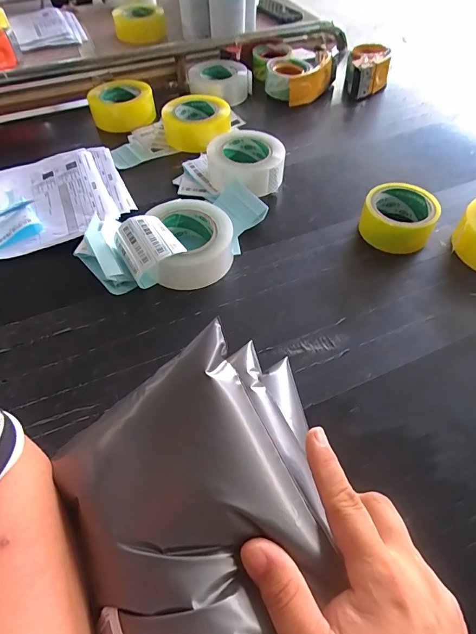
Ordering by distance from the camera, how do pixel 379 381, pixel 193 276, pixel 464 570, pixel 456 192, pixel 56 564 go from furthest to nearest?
pixel 456 192 > pixel 193 276 > pixel 379 381 > pixel 464 570 > pixel 56 564

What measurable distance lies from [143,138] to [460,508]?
645 mm

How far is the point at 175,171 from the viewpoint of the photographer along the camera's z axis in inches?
22.89

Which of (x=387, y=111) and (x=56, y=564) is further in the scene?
(x=387, y=111)

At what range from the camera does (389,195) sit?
524 millimetres

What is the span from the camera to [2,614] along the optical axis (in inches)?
6.51

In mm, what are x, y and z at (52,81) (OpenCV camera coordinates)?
(-259, -329, 530)

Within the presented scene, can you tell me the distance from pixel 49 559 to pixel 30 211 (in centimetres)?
43.7

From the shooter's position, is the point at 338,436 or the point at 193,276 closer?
the point at 338,436

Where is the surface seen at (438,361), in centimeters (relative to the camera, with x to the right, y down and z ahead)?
(22.3, 5.0, 42.1)

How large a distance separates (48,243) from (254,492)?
425 millimetres

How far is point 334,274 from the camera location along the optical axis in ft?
1.628

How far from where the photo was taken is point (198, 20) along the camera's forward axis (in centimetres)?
71.6

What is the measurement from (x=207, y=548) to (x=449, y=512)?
0.252 m

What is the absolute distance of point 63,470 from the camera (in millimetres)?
232

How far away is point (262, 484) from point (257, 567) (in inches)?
1.56

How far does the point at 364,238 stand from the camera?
527 mm

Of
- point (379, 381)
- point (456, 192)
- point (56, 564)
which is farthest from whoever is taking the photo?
point (456, 192)

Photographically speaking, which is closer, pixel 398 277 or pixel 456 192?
pixel 398 277

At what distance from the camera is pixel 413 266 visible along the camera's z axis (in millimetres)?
502

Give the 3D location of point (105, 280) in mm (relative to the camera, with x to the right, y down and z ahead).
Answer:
(-156, -42, 447)

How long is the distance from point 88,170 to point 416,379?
503 mm

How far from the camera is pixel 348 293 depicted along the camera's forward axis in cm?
47.8
